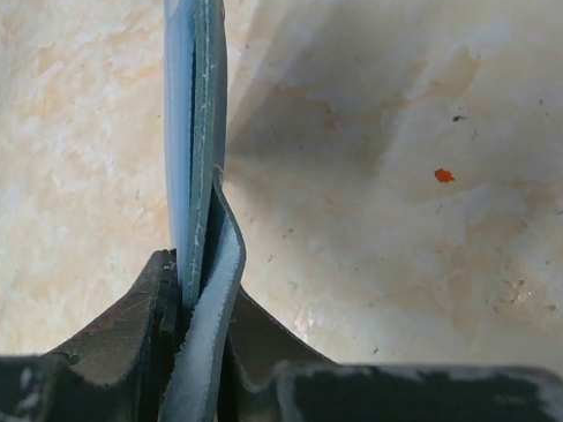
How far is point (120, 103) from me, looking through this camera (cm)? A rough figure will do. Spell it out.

thirty-two centimetres

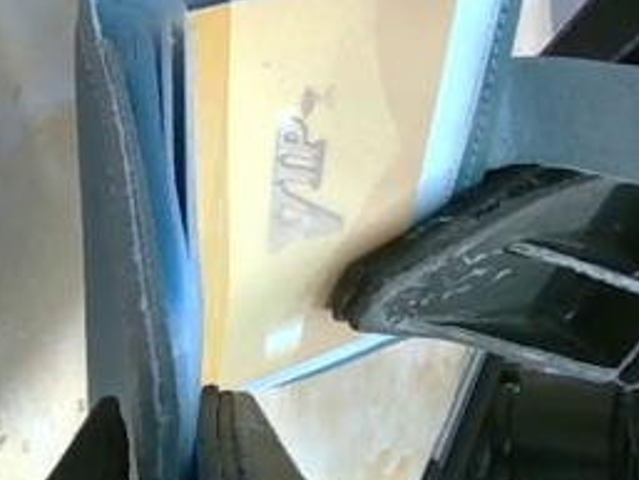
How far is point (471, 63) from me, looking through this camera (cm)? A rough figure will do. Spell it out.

nineteen centimetres

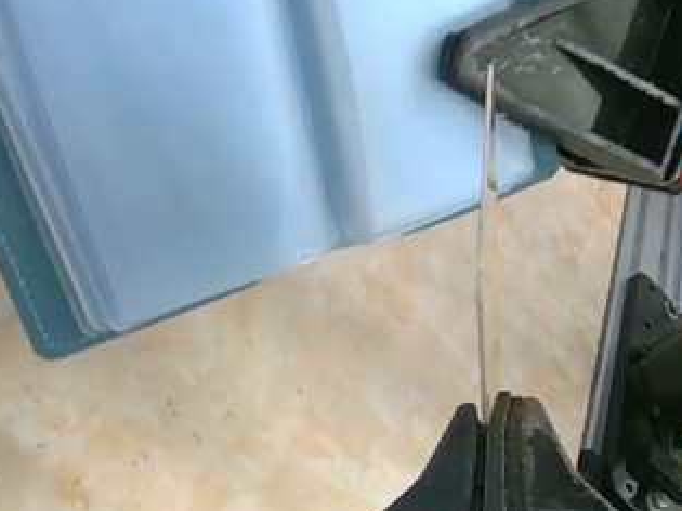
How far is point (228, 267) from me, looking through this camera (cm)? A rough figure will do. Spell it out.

twenty-four centimetres

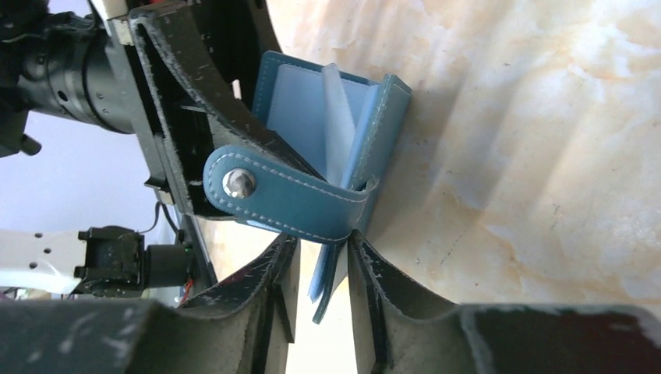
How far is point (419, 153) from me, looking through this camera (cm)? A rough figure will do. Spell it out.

seventeen centimetres

